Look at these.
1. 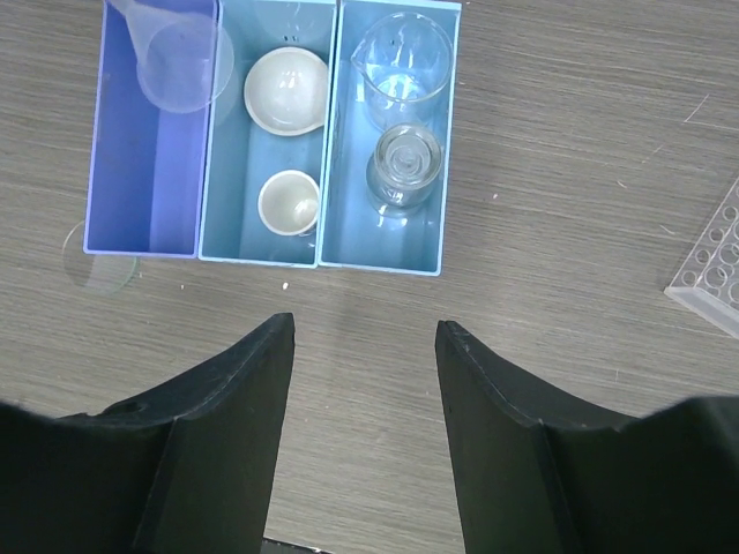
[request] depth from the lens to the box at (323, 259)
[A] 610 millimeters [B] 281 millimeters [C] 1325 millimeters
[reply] [B] 281 millimeters
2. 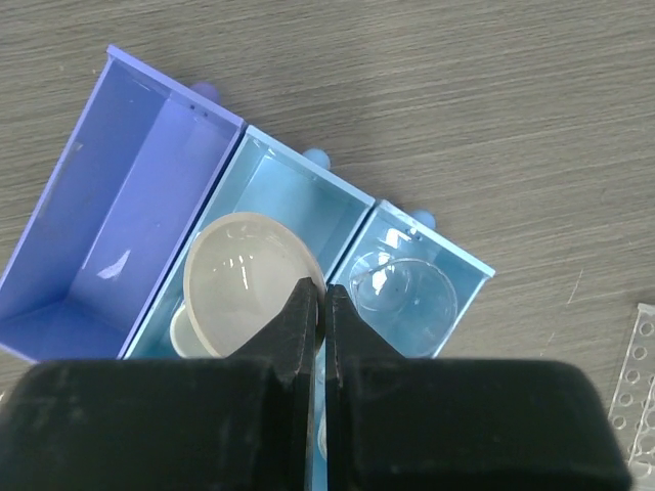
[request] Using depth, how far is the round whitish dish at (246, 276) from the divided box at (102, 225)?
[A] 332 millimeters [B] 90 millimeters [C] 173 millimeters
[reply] [C] 173 millimeters
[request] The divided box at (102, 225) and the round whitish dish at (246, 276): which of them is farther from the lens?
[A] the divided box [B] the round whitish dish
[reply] [A] the divided box
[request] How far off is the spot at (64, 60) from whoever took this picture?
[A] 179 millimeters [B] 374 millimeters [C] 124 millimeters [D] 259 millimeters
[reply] [D] 259 millimeters
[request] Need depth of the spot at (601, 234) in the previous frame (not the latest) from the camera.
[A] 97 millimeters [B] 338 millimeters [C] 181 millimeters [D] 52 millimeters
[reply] [B] 338 millimeters
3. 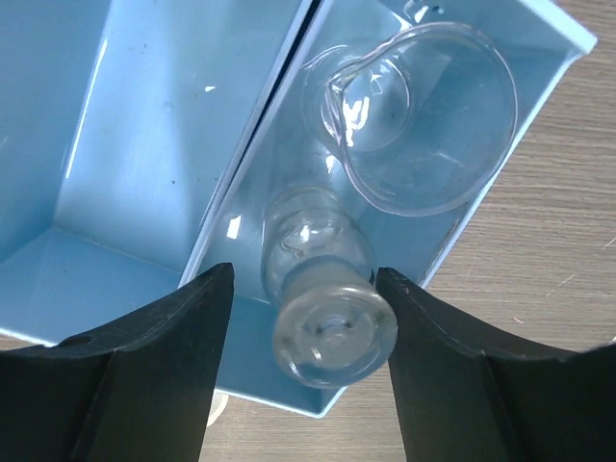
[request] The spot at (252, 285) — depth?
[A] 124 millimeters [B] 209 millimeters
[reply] [B] 209 millimeters
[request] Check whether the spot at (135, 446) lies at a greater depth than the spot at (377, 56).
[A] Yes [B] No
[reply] [B] No
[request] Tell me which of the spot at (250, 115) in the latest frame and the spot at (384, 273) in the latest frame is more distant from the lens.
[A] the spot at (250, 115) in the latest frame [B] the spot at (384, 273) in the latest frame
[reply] [A] the spot at (250, 115) in the latest frame
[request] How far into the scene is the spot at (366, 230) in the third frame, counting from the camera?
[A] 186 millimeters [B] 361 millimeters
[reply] [A] 186 millimeters
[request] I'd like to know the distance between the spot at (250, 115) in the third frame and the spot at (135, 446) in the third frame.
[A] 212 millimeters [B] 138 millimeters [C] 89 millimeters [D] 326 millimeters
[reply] [B] 138 millimeters
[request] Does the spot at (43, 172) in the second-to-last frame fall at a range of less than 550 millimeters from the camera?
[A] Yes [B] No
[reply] [A] Yes
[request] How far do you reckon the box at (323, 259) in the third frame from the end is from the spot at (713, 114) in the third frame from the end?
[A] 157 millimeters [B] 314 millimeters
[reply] [B] 314 millimeters
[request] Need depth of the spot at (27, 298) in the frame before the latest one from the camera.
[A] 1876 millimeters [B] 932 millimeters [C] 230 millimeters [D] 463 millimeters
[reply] [C] 230 millimeters
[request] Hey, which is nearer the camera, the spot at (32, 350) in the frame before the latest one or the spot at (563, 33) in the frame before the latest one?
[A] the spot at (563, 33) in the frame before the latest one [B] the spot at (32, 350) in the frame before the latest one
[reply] [B] the spot at (32, 350) in the frame before the latest one
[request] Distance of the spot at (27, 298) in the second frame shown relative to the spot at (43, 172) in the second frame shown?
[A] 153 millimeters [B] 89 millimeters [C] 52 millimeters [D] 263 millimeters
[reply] [B] 89 millimeters
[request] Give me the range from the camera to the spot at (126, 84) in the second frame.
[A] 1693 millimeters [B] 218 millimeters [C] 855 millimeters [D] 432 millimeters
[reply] [B] 218 millimeters
